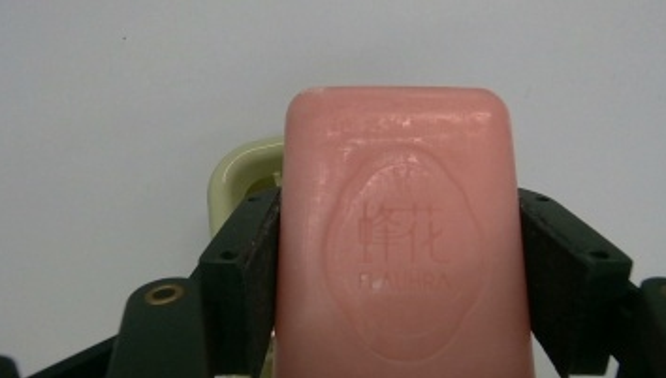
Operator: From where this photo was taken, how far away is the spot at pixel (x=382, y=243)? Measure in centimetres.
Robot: 7.3
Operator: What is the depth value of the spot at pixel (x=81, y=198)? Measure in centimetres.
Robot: 18.4
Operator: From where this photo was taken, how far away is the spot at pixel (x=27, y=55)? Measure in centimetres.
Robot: 22.2
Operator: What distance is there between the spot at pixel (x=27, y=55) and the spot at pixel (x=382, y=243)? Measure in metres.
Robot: 0.240
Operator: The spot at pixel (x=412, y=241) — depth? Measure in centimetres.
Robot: 7.3
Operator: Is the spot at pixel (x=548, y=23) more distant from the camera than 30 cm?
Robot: no
